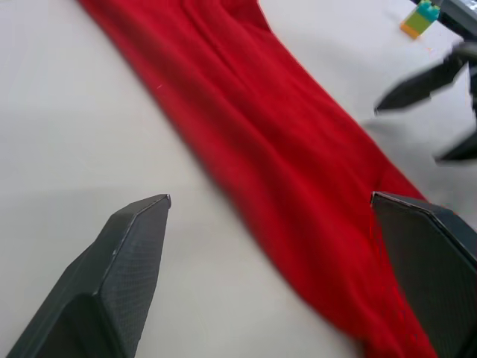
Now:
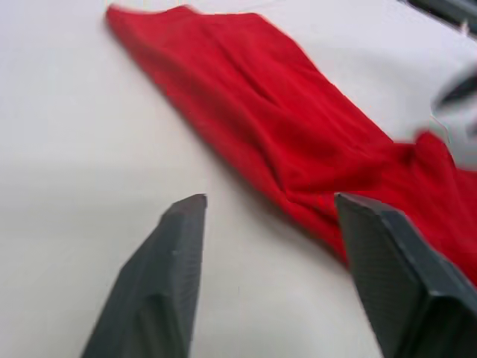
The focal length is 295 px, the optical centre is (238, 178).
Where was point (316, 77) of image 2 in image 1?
[269, 42]
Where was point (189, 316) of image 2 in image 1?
on the gripper
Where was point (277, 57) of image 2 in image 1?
[227, 17]
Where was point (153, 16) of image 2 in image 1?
out of view
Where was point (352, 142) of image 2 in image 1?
[309, 119]
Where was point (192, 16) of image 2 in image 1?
out of view
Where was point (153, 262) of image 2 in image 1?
on the gripper
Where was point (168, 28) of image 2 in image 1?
out of view
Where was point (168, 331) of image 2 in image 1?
on the gripper
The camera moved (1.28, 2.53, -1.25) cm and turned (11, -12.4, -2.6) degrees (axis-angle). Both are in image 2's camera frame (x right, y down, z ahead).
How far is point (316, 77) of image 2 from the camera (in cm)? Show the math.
In image 1: (269, 42)
Lens distortion: small
Without the rotation = (269, 42) rotated by (-11, 12.4, 2.6) degrees = (337, 104)
Parallax in y = 104 − 77 = 27 px
Pixels from centre = 104 − 178 = -74 px
Depth = (focal length × move down − pixels from centre × move ahead) / parallax = (295 × 2.53 − (-74) × (-1.25)) / 27 = (746.35 − 92.5) / 27 = 653.85 / 27 = 24.2 cm
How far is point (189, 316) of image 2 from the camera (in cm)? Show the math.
In image 1: it moves with the camera, so can't triangulate
Depth ≈ 6.7 cm
